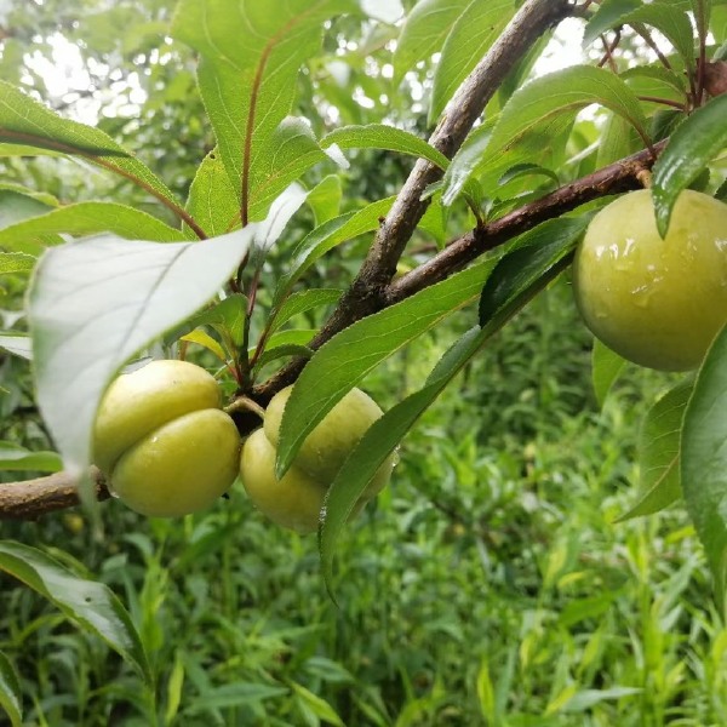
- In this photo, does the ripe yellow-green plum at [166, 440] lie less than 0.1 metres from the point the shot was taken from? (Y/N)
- N
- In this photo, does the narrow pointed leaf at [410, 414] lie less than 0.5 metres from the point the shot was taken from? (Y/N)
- Y
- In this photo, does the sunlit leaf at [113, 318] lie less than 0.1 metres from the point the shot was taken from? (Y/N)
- N
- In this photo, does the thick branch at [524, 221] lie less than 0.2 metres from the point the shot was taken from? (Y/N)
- N
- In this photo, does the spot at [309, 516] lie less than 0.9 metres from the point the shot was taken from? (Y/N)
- Y
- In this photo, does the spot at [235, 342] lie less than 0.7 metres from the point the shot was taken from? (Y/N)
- Y
